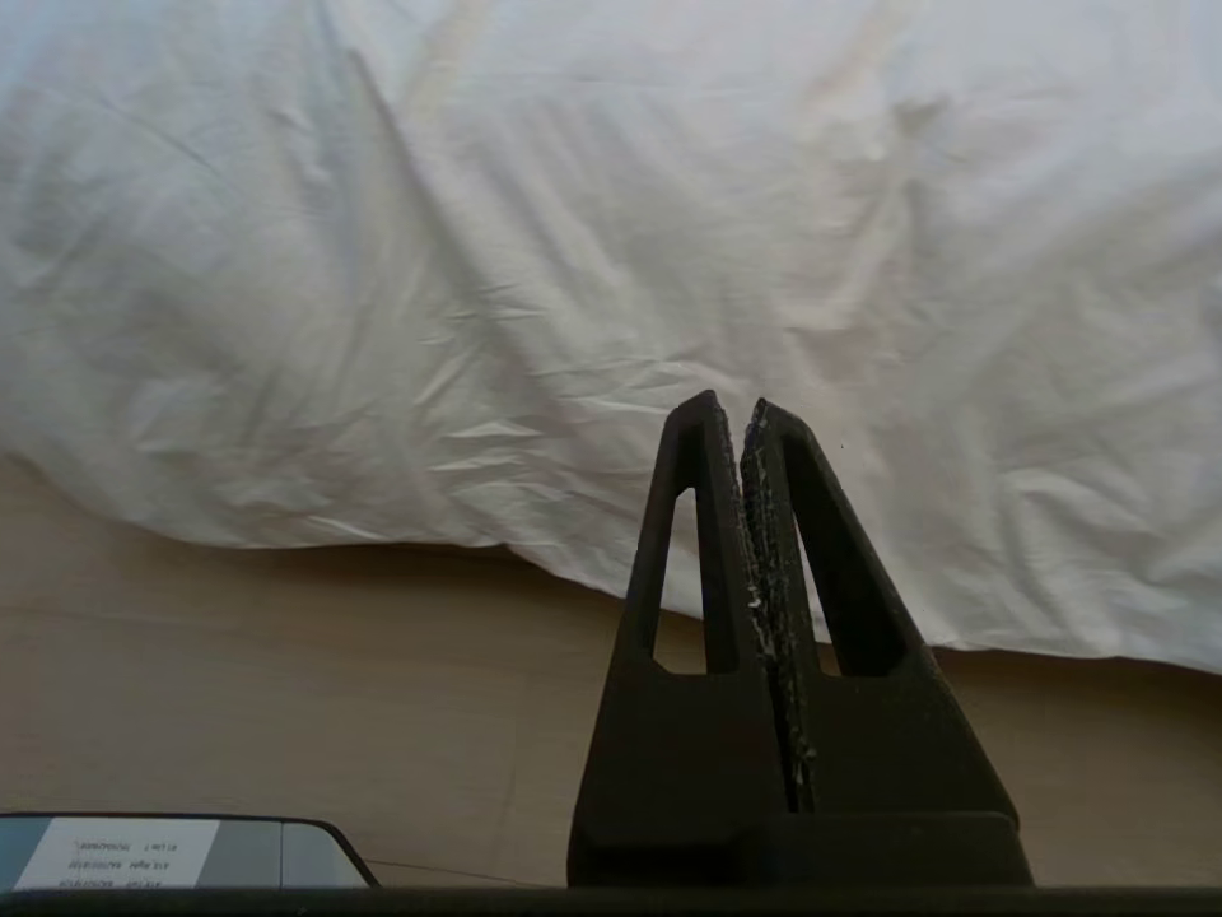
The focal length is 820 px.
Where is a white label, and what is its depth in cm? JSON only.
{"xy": [98, 851], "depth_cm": 45.7}
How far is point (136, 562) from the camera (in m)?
0.925
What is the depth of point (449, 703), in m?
0.804
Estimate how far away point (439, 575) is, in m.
0.908
